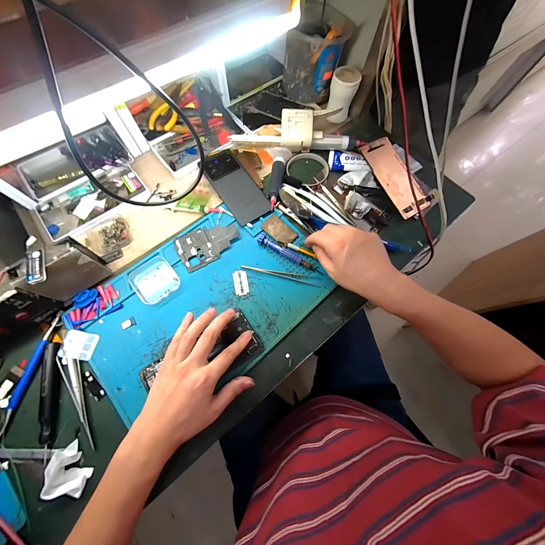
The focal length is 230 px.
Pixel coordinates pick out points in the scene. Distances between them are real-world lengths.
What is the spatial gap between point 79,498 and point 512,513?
433 mm

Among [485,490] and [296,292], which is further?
[296,292]

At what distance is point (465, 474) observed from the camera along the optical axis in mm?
211

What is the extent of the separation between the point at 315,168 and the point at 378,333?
93.1 cm

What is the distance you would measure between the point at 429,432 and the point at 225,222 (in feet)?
3.900

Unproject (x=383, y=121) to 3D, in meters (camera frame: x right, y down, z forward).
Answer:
(0.243, -0.331, 0.504)

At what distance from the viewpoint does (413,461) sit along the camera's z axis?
24.4 centimetres

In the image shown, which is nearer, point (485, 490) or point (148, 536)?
point (485, 490)

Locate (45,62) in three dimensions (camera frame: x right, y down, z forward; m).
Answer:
(-0.134, -0.123, 0.136)

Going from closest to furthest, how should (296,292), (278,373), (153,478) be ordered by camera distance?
(153,478) → (278,373) → (296,292)

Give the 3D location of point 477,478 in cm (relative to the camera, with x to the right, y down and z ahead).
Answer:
(18.2, 18.3, 20.5)

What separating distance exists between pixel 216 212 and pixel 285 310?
0.216 metres

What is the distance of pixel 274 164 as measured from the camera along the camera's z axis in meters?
0.446

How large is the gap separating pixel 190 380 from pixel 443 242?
2.024 meters

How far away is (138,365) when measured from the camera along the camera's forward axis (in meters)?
0.333

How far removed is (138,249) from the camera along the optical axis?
0.399 m

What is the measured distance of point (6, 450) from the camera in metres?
0.288

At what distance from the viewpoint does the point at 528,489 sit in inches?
7.35

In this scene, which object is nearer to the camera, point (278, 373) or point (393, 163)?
point (278, 373)

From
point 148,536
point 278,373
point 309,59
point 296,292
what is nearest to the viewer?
point 278,373

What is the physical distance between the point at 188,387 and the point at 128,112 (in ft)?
1.501

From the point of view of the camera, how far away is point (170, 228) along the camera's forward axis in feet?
1.367

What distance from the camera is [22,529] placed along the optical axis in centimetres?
26.4
